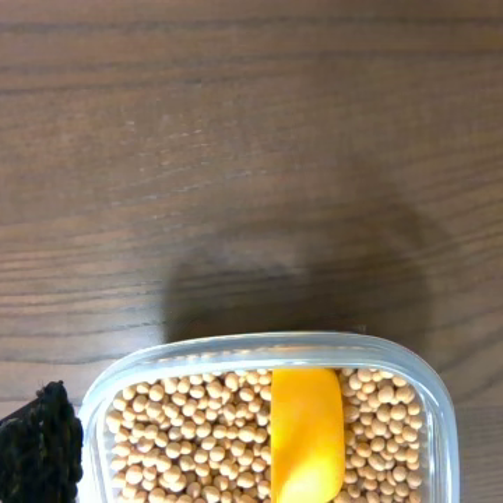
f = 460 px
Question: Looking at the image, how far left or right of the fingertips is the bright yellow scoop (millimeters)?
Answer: 9 to the right

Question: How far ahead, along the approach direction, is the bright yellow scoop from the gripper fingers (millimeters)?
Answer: 73

